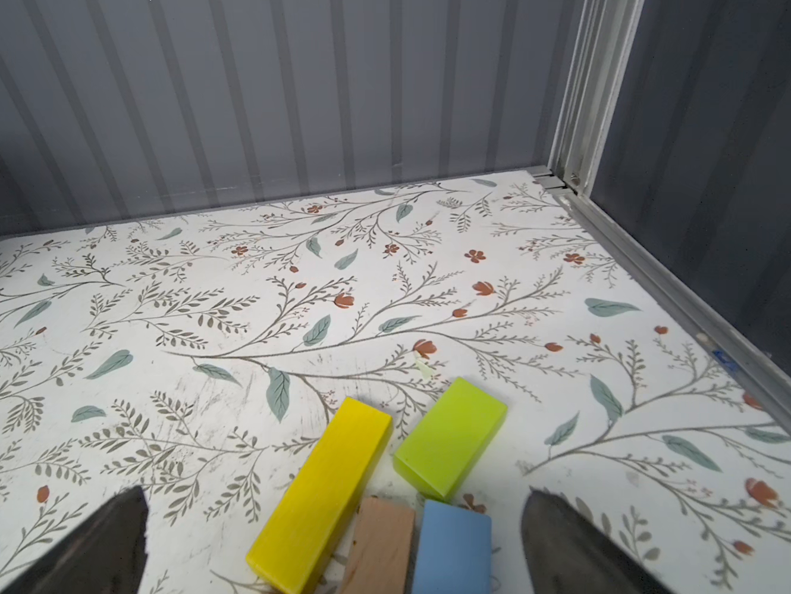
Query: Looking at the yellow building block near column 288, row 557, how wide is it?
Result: 3.1 cm
